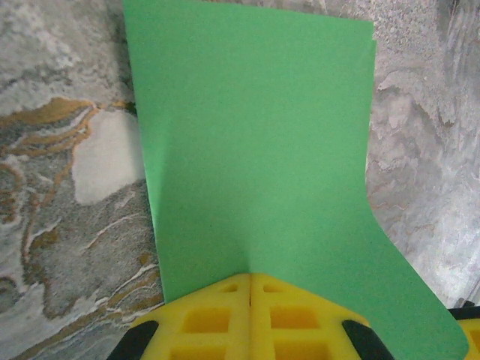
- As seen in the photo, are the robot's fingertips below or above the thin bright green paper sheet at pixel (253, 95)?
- below
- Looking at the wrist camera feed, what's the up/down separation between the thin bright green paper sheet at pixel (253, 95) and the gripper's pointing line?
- up: 5.9 cm
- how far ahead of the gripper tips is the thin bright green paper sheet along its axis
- around 1.0 cm
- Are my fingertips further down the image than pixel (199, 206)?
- yes
